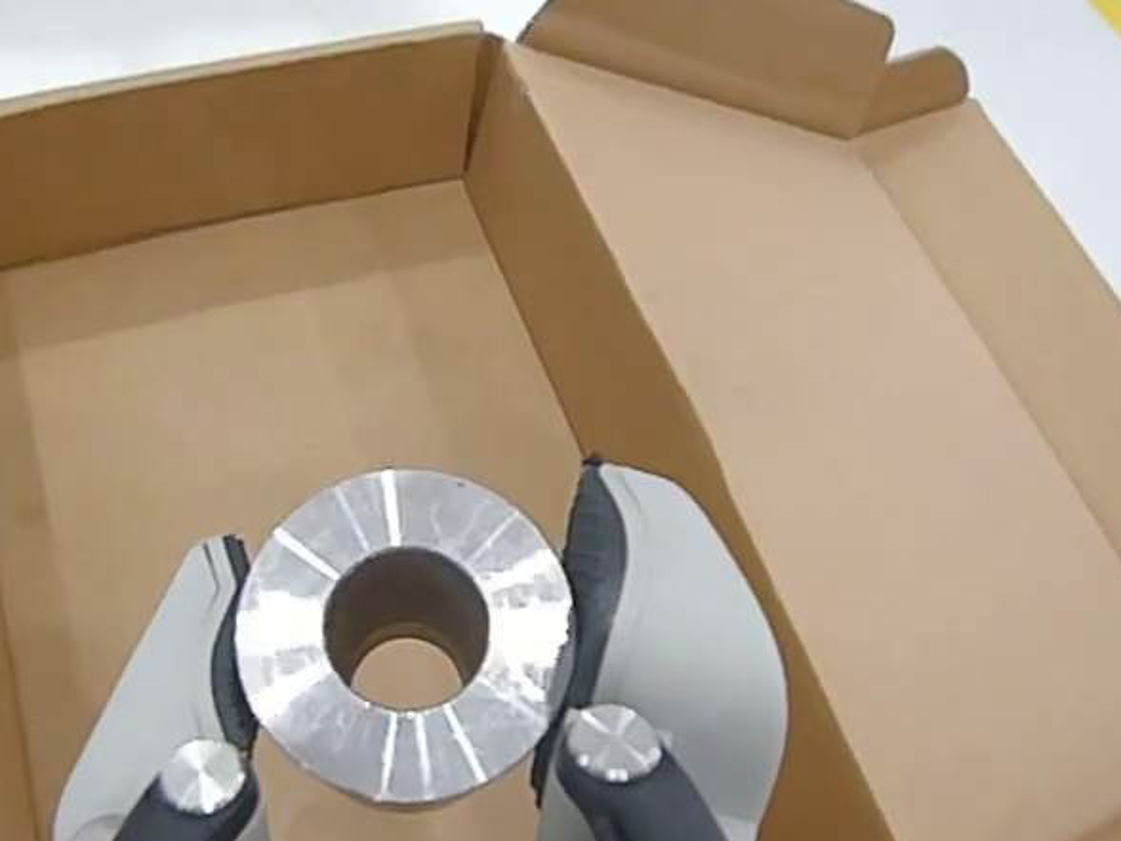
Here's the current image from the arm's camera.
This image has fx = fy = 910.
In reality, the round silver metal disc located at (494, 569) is 3.8 centimeters wide.
